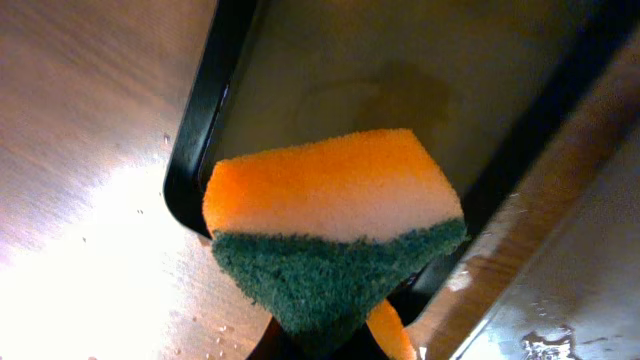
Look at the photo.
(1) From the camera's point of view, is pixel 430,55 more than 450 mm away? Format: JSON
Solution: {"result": false}
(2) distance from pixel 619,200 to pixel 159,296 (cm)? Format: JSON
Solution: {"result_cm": 36.7}
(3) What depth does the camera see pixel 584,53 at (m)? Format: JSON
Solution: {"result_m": 0.175}
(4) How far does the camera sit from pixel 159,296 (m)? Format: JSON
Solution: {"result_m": 0.304}
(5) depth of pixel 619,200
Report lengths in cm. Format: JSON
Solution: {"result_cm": 20.0}
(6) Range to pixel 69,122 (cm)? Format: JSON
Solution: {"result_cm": 27.0}
